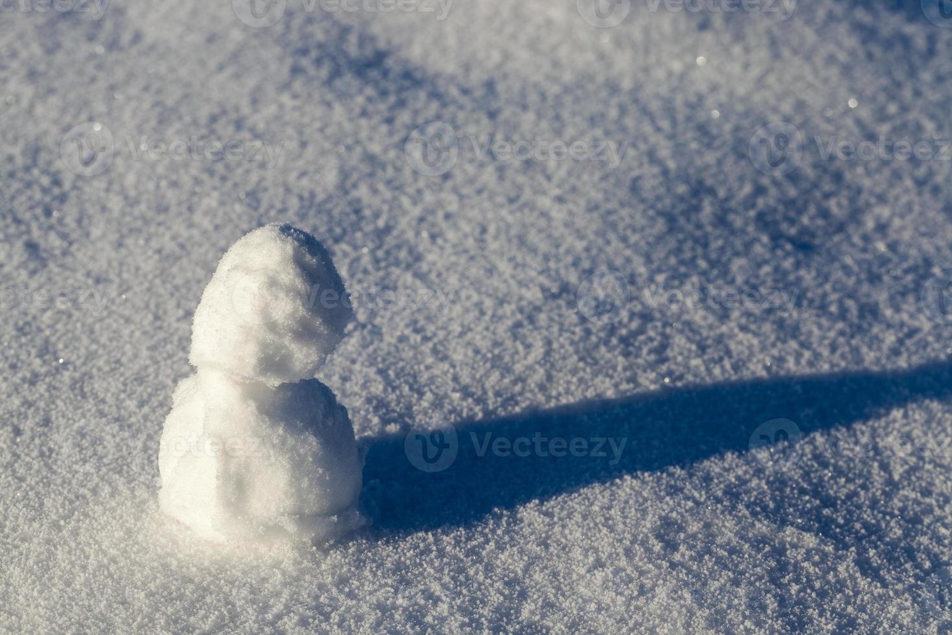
Q: Could you estimate how far the upper snowball seen at (271, 308) is from the camera?
(A) 62 cm (B) 36 cm (C) 107 cm
A: (A)
Q: Planning a pinch grasp on the upper snowball seen at (271, 308): how wide is it?
(A) 3 cm (B) 5 cm (C) 8 cm
A: (C)
